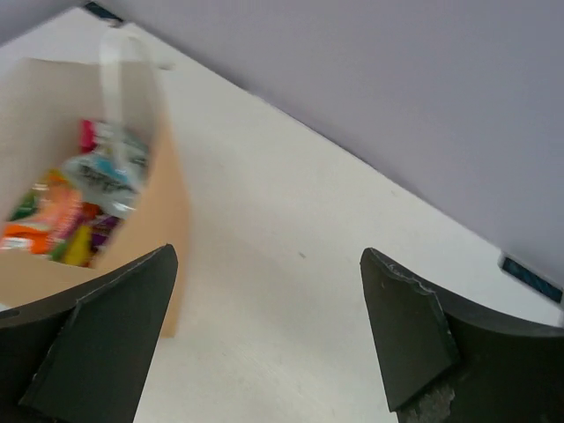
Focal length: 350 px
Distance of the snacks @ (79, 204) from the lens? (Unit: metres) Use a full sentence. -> From where the picture was taken, the snacks @ (79, 204) is about 0.325 m away.
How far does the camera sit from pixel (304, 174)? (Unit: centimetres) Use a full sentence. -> From the viewpoint of this photo, pixel (304, 174) is 60.6 cm away.
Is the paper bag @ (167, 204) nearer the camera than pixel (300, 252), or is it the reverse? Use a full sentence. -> Of the two, the paper bag @ (167, 204) and pixel (300, 252), the one nearest the camera is the paper bag @ (167, 204).
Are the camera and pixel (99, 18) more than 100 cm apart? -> no
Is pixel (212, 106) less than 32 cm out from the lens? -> no
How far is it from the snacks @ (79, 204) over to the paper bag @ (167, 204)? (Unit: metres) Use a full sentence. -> Measured in 3D, the distance from the snacks @ (79, 204) to the paper bag @ (167, 204) is 0.080 m.
